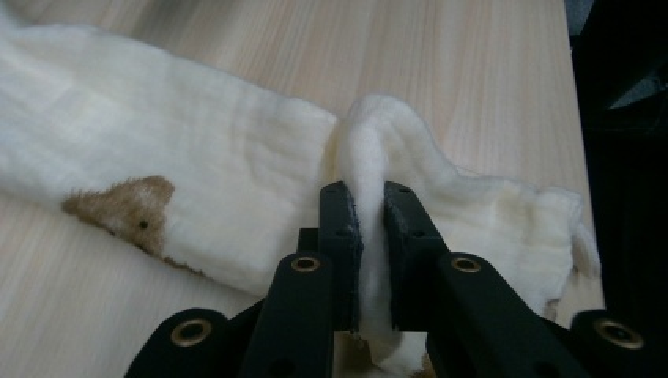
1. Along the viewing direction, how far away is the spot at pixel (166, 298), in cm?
The camera is 11.1 cm from the spot at pixel (166, 298).
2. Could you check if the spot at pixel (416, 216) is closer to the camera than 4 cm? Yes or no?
No.
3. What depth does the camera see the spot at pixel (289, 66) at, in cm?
15.6 cm from the camera.
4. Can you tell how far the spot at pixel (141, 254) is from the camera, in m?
Close to 0.118 m.
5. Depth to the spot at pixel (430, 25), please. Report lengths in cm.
17.6 cm from the camera.
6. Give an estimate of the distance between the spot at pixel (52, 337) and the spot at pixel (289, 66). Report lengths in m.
~0.132 m
